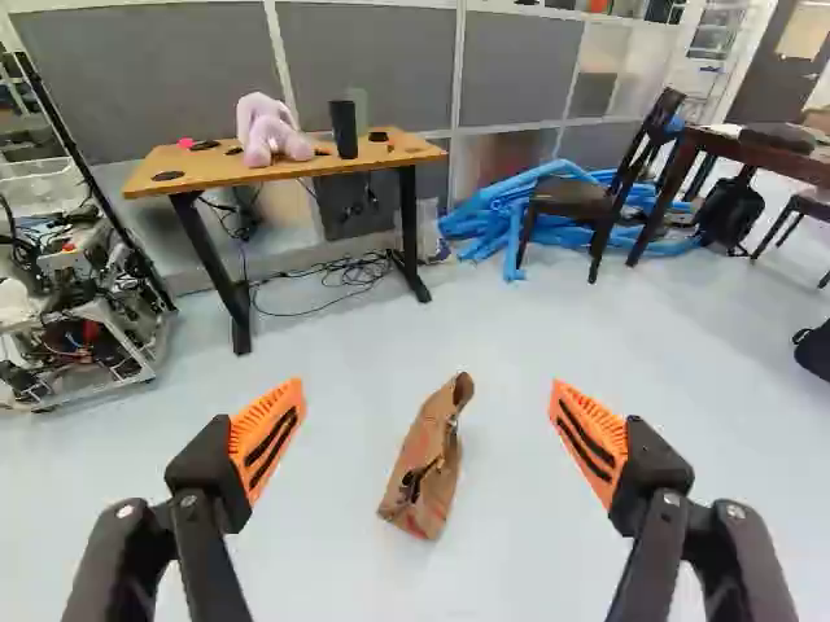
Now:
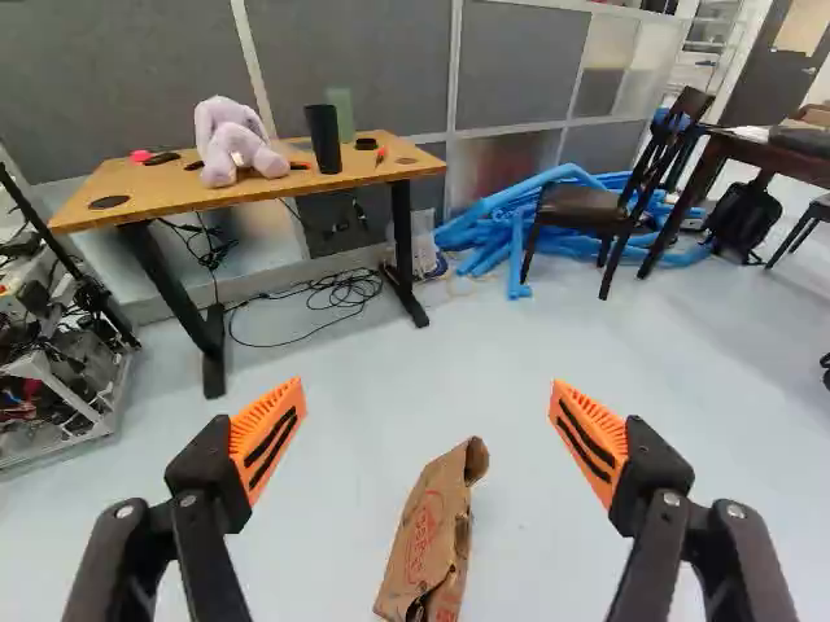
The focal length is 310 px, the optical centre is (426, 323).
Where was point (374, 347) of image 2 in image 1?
[381, 319]
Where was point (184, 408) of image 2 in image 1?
[216, 364]
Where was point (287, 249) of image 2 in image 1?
[305, 231]
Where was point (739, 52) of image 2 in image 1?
[743, 58]
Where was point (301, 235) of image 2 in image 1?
[318, 217]
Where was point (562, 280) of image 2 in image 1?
[555, 267]
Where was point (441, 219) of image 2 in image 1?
[445, 210]
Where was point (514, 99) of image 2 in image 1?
[512, 99]
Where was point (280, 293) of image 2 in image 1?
[298, 272]
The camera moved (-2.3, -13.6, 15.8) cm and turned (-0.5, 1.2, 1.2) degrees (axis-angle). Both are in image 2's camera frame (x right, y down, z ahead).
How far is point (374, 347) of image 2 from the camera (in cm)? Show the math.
Same point in image 1: (381, 319)
Lens distortion: small
Without the rotation = (381, 319) rotated by (0.5, -1.2, -1.2) degrees = (374, 317)
Disparity in y = 317 - 347 = -30 px
Pixels from centre = 317 - 323 = -6 px
Depth = (focal length * move down - pixels from centre * move ahead) / disparity = (310 * (-13.6) - (-6) * 15.8) / (-30) = (-4216 - (-94.8)) / (-30) = -4121.2 / (-30) = 137.4 cm
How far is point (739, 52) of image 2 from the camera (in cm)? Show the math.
Same point in image 1: (743, 58)
Lens distortion: too large to triangulate
Depth by eye: about 463.2 cm
